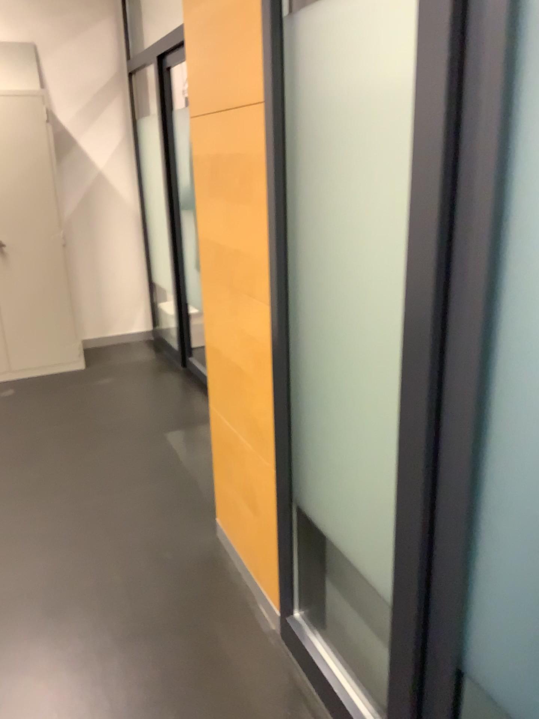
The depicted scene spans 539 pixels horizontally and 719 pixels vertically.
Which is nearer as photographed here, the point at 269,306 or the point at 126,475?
the point at 269,306

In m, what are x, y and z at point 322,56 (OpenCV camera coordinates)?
(0.11, -0.61, 1.24)

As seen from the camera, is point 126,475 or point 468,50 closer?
point 468,50

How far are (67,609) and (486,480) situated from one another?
1.62 m

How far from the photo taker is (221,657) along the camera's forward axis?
1832mm

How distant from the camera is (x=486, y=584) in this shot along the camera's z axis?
1034mm

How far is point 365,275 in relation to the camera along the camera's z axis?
1.21 m

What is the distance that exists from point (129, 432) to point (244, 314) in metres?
1.80

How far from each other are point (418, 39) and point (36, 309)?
3.78 meters

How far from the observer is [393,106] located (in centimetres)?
103

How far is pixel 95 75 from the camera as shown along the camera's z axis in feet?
14.5

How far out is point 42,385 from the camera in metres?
4.13

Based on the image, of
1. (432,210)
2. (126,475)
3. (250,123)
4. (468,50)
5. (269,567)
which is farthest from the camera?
(126,475)

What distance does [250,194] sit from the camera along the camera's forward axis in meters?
1.62

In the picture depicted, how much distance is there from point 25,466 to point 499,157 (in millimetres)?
2784

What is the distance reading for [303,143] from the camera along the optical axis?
1.39m

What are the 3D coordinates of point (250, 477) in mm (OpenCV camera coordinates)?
(-60, 411, 1967)

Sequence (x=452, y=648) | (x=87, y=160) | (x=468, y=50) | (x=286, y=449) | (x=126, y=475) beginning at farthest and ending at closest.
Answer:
1. (x=87, y=160)
2. (x=126, y=475)
3. (x=286, y=449)
4. (x=452, y=648)
5. (x=468, y=50)

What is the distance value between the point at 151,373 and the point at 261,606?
2.47 m

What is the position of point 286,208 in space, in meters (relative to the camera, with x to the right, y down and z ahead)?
(0.04, -0.35, 1.48)

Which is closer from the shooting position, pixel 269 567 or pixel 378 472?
pixel 378 472

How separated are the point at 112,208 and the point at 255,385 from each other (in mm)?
3382

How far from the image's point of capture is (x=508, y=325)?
2.94 feet
